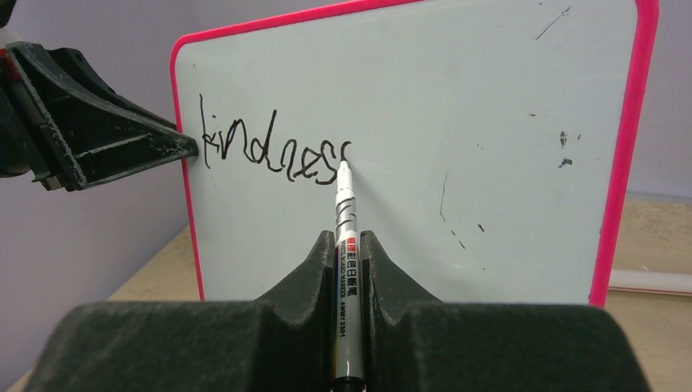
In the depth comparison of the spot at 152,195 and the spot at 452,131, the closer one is the spot at 452,131.
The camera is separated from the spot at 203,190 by twenty-nine centimetres.
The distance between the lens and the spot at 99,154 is twenty-seven centimetres.
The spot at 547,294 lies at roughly seventeen centimetres from the camera.
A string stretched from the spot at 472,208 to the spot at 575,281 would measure six centimetres.
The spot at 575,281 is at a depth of sixteen centimetres.
